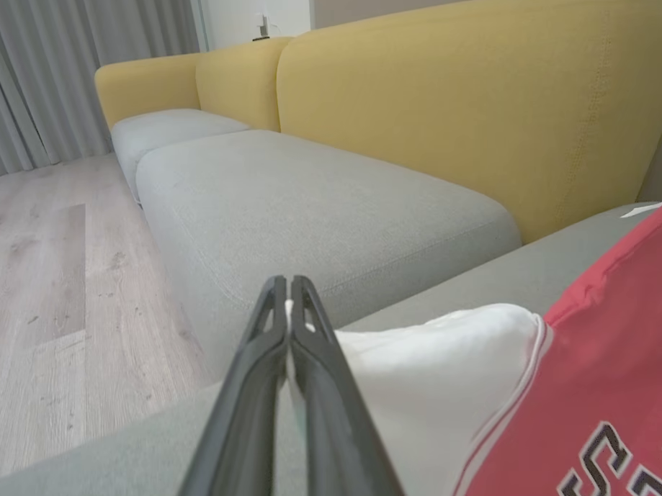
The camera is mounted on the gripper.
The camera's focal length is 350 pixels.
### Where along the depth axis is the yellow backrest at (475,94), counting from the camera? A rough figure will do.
The depth at the yellow backrest at (475,94) is 73 cm.

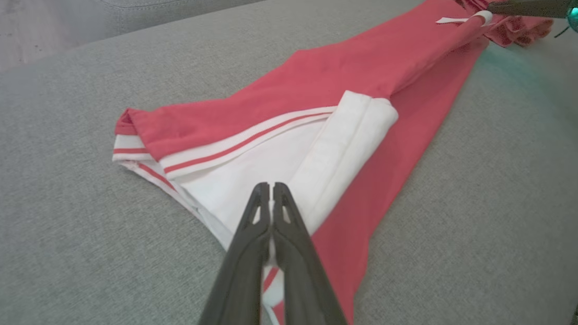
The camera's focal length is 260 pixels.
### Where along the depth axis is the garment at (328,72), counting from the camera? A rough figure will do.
The depth at the garment at (328,72) is 23 cm.

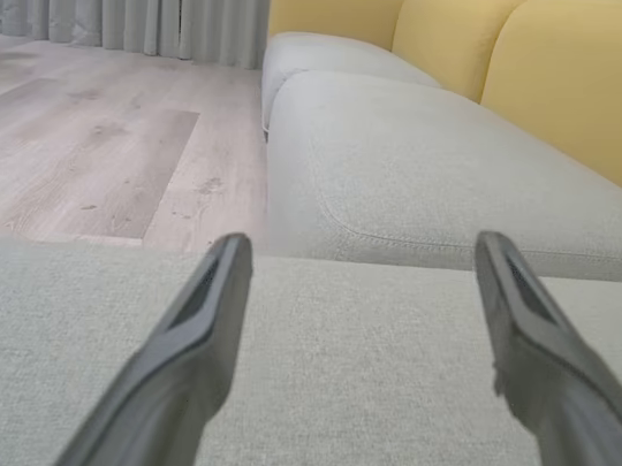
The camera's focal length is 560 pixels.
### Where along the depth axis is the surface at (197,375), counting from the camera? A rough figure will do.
The depth at the surface at (197,375) is 8 cm.

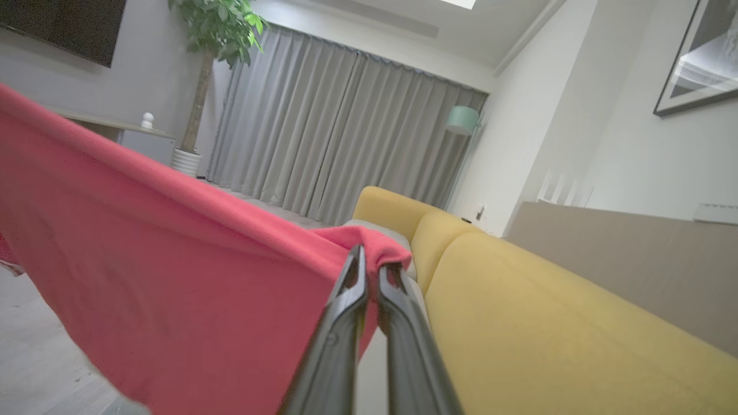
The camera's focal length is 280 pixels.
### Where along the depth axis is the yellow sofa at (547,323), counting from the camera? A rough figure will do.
The depth at the yellow sofa at (547,323) is 49 cm.

